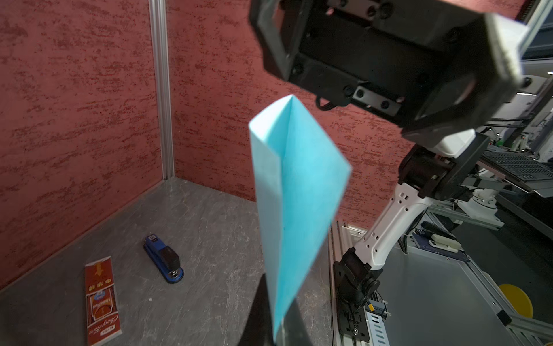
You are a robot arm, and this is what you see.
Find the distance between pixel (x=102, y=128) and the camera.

56.5cm

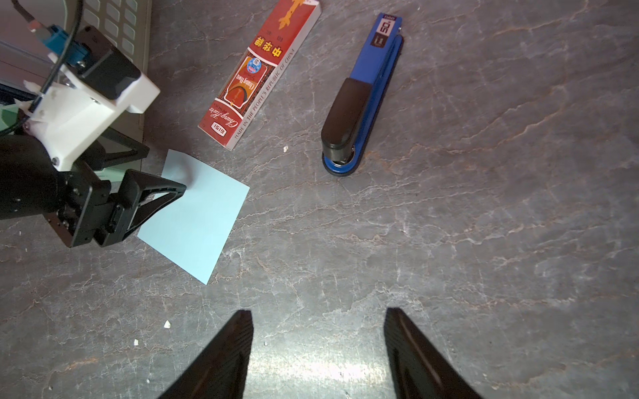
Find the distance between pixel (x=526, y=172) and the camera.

21.0cm

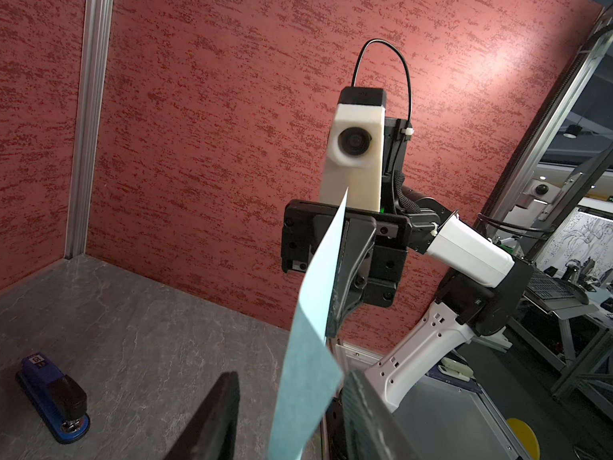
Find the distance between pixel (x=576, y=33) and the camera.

62.7cm

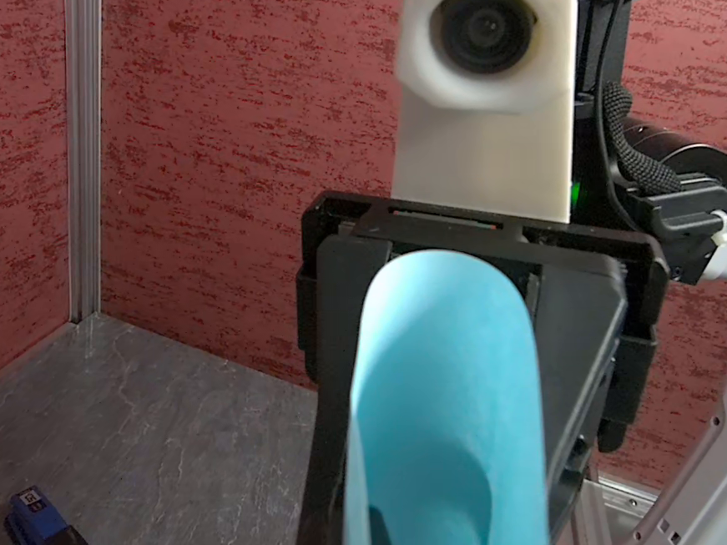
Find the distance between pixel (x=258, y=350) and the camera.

89.2cm

